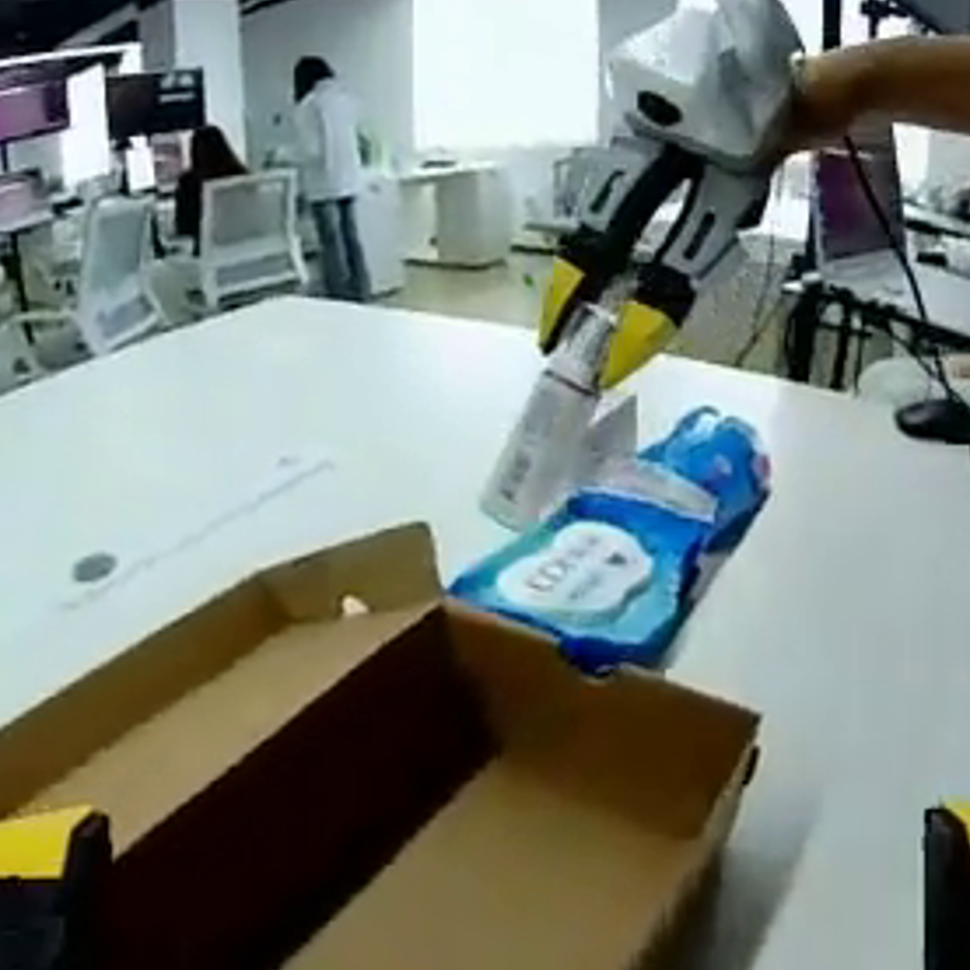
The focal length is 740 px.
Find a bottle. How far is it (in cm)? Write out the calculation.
Pixel: (548, 439)
Edge pixels: (508, 526), (613, 316)
Apparent size = √((613 - 508)² + (526 - 316)²) = 235 px
Real size ≈ 11.8 cm
Distance = focal length · real size / apparent size = 740 · 11.8 / 235 = 37.2 cm
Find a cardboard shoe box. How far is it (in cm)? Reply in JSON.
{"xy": [407, 842], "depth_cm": 31.0}
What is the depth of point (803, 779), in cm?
33.9
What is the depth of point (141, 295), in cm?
248.1
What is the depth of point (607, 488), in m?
0.533
